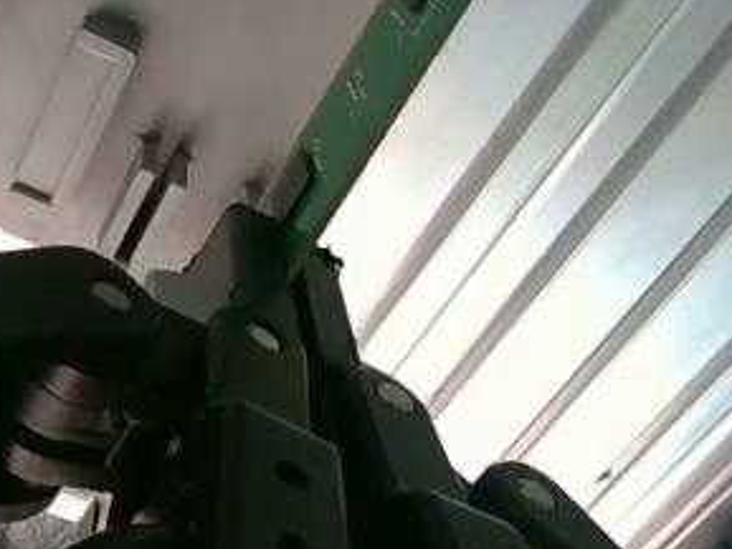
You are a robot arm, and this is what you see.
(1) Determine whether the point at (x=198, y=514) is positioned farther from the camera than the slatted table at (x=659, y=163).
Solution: nope
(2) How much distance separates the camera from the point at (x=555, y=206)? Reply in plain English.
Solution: The distance between the lens and the point at (x=555, y=206) is 33.9 centimetres.
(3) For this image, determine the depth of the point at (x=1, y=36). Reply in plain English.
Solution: In this image, the depth of the point at (x=1, y=36) is roughly 28.0 centimetres.
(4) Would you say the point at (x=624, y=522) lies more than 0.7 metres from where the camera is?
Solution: nope
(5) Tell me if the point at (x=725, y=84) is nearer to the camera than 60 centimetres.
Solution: yep
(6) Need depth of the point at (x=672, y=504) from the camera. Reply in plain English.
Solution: The distance between the lens and the point at (x=672, y=504) is 40.8 centimetres.
